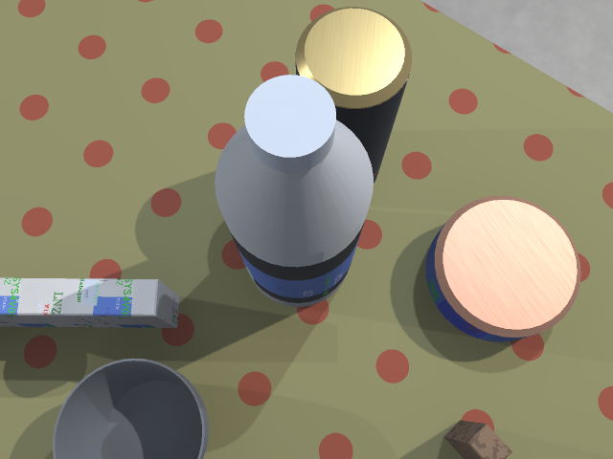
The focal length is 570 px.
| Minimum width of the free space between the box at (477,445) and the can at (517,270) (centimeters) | 4.9 |
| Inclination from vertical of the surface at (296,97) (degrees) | 90 |
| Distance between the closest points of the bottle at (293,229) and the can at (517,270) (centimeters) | 4.7 |
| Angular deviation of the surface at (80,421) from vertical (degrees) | 9 |
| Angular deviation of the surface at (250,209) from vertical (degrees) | 28 |
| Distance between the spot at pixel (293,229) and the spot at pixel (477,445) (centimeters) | 15.4 |
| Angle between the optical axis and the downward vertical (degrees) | 17 |
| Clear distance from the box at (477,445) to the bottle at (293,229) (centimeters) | 10.5 |
